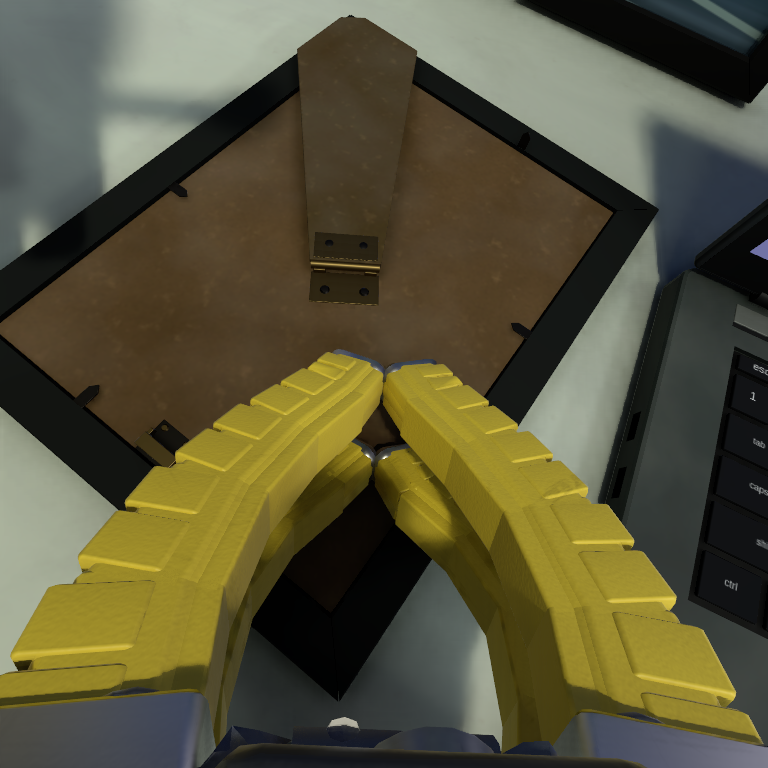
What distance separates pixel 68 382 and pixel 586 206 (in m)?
0.231

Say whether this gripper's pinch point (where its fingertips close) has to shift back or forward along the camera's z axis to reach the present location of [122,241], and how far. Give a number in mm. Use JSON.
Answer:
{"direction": "forward", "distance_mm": 27}

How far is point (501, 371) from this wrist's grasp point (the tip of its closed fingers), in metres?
0.062

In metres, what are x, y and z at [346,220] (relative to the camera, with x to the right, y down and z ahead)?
(-0.016, -0.069, 0.181)

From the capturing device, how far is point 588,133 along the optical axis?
242 mm

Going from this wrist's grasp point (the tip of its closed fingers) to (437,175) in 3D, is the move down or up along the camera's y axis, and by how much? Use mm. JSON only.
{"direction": "up", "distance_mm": 109}

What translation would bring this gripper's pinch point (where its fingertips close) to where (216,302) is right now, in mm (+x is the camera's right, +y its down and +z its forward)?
(-63, -43, 22)

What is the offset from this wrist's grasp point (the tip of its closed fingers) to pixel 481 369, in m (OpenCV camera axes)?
(0.041, -0.017, 0.025)

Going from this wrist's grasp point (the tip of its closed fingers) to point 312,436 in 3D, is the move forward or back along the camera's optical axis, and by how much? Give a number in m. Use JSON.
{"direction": "back", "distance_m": 0.048}

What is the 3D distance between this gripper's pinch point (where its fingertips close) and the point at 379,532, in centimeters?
4.0

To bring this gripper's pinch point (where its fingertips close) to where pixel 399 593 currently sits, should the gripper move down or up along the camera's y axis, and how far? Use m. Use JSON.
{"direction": "down", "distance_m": 0.057}

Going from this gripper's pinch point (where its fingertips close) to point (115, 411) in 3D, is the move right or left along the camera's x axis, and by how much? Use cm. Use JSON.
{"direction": "left", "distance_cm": 9.2}

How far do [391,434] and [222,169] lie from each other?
13.9 cm

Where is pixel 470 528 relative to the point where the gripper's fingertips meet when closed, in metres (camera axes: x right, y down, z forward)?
(0.026, 0.029, -0.028)

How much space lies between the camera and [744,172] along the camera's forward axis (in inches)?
9.64

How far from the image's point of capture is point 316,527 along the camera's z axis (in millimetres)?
124

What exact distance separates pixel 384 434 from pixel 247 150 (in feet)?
0.470

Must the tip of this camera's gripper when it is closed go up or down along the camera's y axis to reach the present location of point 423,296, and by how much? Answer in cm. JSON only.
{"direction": "up", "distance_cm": 4.8}

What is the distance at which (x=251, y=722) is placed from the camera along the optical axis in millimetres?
137

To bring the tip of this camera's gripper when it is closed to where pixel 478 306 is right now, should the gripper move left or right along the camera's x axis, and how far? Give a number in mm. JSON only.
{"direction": "right", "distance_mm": 42}
